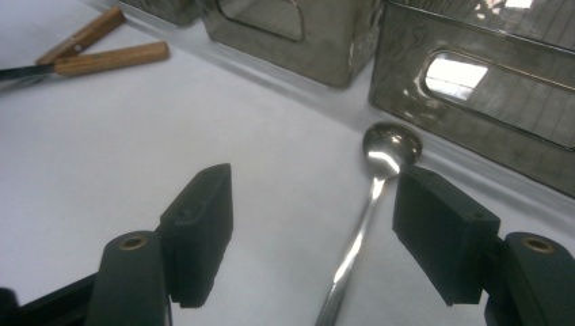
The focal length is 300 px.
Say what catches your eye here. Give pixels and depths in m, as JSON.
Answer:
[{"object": "spoon", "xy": [380, 159], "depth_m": 0.190}]

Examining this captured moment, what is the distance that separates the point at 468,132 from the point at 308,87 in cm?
11.6

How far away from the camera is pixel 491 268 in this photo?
0.219 ft

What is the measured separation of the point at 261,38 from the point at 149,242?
20.6 centimetres

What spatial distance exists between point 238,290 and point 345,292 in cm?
5.5

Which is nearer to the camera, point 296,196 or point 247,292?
point 247,292

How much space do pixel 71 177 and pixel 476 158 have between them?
270 mm

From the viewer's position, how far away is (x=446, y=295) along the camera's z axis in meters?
0.07

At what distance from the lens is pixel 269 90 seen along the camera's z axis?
23.6 cm

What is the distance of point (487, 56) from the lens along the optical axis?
13.8 centimetres

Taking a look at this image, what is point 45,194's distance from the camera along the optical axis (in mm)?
198

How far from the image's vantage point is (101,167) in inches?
8.15

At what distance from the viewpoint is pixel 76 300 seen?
2.35 inches

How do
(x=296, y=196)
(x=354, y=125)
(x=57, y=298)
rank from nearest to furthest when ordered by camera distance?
1. (x=57, y=298)
2. (x=296, y=196)
3. (x=354, y=125)

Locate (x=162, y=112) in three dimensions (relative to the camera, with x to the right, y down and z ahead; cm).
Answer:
(-9.9, -4.0, 23.3)

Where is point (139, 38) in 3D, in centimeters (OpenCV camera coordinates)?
(-14.9, -12.5, 29.6)

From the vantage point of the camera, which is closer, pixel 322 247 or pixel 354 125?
pixel 322 247

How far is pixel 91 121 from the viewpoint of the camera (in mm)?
234
